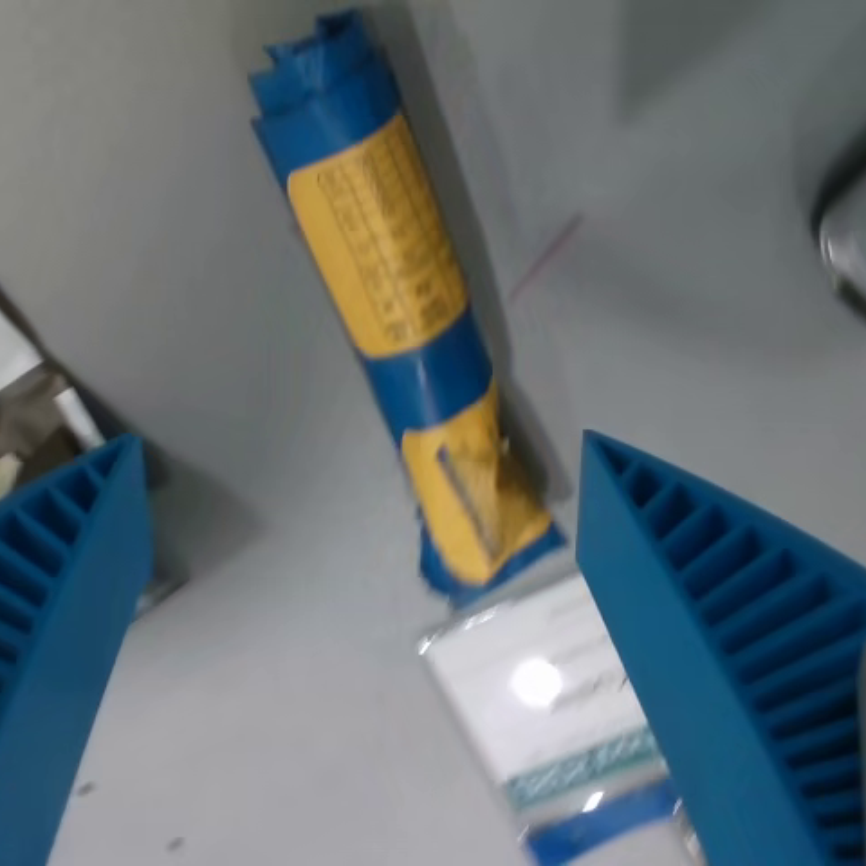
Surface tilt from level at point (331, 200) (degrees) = 28°
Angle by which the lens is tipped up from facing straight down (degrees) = 22°
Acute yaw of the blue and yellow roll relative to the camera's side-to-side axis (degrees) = 70°
